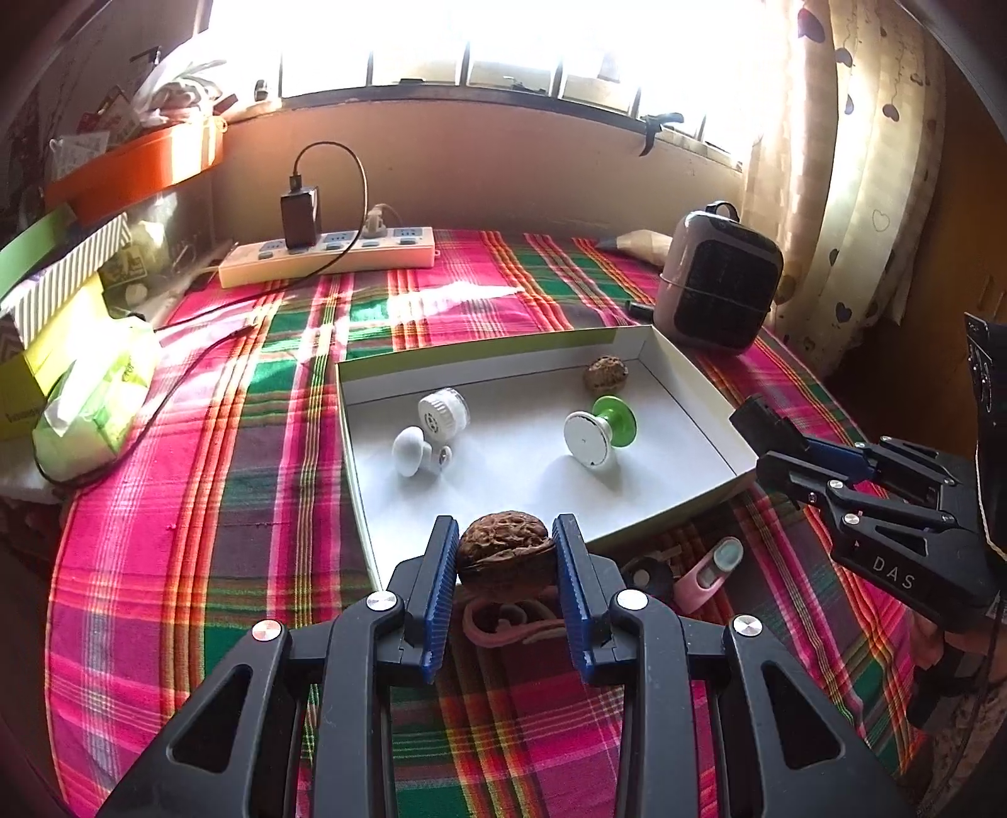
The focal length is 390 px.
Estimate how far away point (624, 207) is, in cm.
55.5
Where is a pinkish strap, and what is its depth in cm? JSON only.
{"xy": [508, 631], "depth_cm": 14.0}
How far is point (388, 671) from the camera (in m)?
0.06
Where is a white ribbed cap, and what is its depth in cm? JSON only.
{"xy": [444, 409], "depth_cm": 20.6}
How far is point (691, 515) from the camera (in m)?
0.20
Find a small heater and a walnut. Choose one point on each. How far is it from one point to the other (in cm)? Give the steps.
Small heater: pixel (718, 283), depth ≈ 29.0 cm
Walnut: pixel (605, 375), depth ≈ 25.2 cm
Gap in the image plane ≈ 15.4 cm
Depth gap = 29.0 − 25.2 = 3.8 cm
Distance = √(gap in the image plane² + depth gap²) = √(15.4² + 3.8²) = 15.9 cm
